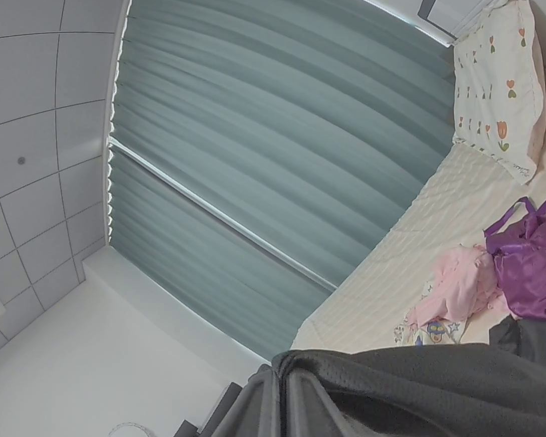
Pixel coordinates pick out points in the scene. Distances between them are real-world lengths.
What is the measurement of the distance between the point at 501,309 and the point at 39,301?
3.894 m

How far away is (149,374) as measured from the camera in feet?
8.265

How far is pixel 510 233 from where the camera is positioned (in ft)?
1.190

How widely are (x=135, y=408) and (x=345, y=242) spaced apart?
2.785m

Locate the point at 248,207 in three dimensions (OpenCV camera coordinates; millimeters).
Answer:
(-190, -88, 2055)

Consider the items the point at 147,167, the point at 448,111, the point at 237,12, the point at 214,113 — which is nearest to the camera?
the point at 448,111

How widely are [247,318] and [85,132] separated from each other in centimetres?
249.9

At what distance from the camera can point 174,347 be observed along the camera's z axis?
2.741 m

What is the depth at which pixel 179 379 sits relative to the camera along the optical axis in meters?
2.600

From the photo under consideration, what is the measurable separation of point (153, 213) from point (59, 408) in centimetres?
239.9

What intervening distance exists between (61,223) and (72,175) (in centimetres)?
55.5

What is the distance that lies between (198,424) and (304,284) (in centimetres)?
202.5

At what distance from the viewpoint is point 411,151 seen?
142.2 cm

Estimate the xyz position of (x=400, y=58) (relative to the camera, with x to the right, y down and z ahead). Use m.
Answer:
(0.699, -0.895, 1.236)

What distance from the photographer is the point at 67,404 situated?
75.31 inches

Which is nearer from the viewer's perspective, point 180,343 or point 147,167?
point 147,167

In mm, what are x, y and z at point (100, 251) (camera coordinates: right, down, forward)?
(-2337, 413, 3096)

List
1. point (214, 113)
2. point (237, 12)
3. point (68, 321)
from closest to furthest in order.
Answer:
point (237, 12)
point (214, 113)
point (68, 321)

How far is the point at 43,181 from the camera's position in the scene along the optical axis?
187.4cm

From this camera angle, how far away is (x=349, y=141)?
154.8 centimetres

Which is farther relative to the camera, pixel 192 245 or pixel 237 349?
pixel 237 349

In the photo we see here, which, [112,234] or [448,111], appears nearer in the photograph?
[448,111]

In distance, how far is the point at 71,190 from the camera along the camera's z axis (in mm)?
2251
